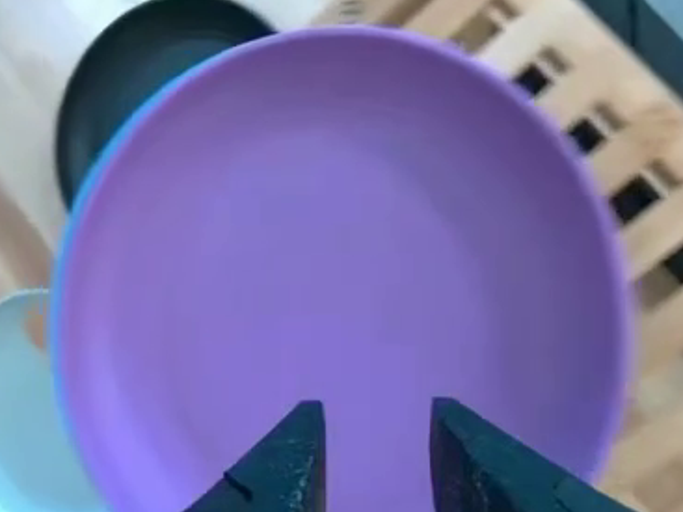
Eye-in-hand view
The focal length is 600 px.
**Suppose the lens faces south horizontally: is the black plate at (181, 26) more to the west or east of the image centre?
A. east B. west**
A

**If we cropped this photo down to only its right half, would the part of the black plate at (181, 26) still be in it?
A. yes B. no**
B

